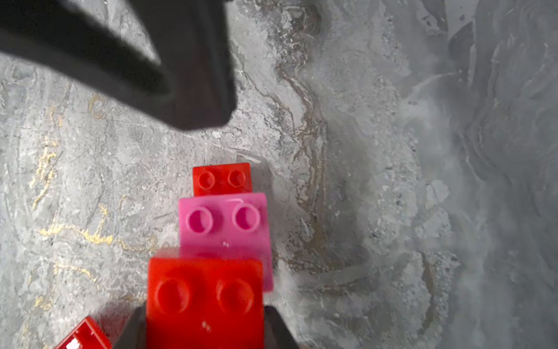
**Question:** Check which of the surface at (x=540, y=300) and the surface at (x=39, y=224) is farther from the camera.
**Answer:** The surface at (x=540, y=300)

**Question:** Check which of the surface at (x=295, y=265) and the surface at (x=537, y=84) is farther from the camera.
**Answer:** The surface at (x=537, y=84)

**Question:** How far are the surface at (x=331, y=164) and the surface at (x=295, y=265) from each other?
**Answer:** Approximately 2.3in

